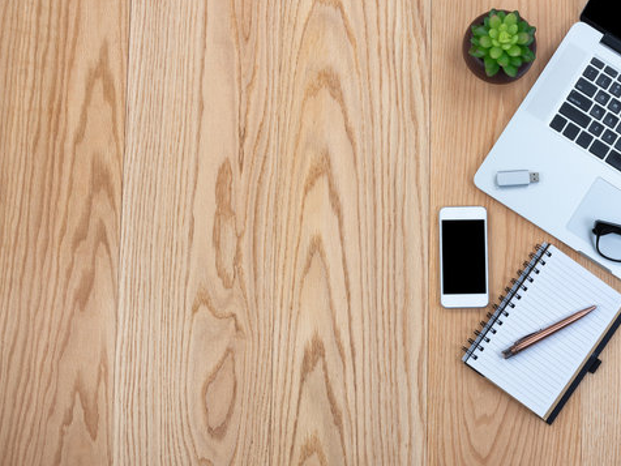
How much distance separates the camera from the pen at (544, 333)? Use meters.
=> 1.35
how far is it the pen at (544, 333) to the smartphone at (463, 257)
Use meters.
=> 0.14
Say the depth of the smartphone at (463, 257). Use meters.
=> 1.38
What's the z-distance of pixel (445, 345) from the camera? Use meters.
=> 1.38
